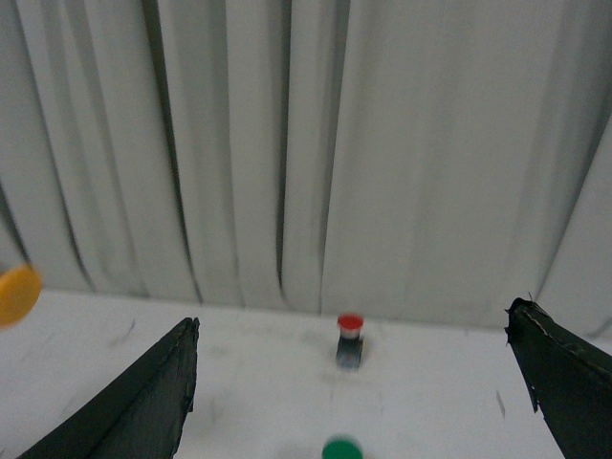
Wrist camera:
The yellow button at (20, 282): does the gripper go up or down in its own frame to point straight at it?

down

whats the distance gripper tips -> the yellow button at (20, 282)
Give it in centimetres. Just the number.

20.9

